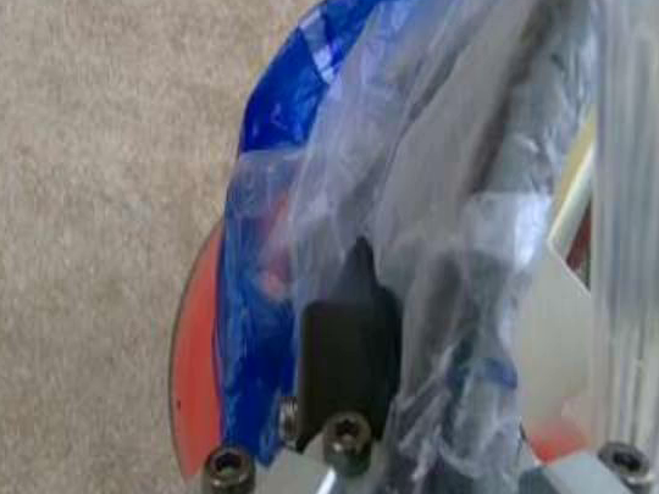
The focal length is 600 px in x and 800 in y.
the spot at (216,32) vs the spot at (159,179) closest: The spot at (159,179)
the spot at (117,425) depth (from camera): 43cm
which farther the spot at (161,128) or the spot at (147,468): The spot at (161,128)
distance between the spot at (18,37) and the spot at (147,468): 29cm
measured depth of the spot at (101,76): 52cm
